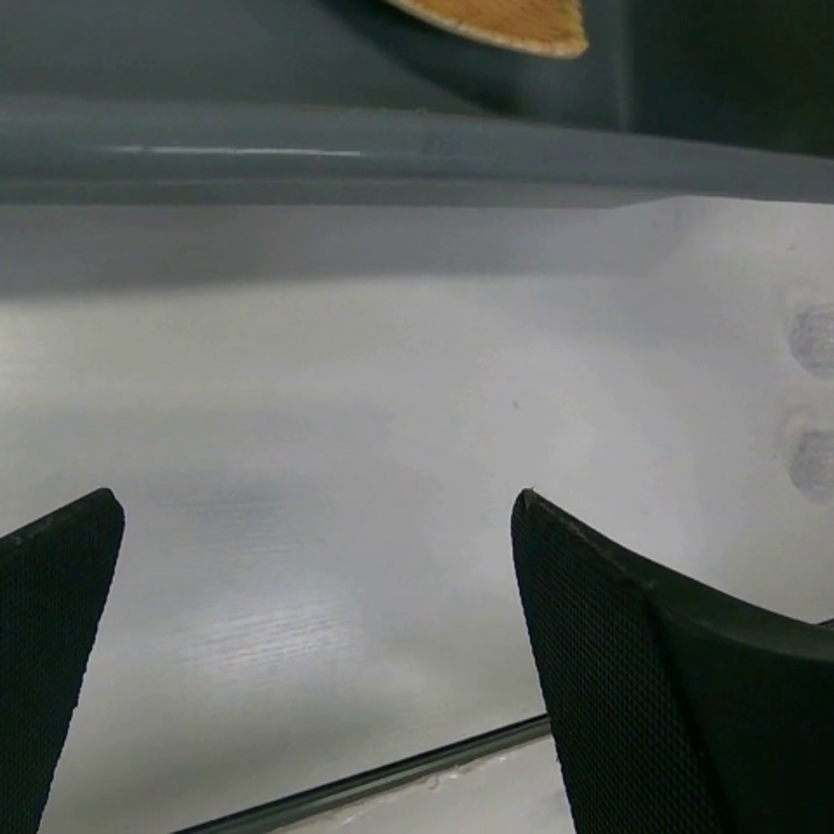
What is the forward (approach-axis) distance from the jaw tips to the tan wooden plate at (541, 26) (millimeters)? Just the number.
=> 283
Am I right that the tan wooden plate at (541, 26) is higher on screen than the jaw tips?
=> yes
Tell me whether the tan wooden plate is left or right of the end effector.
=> right
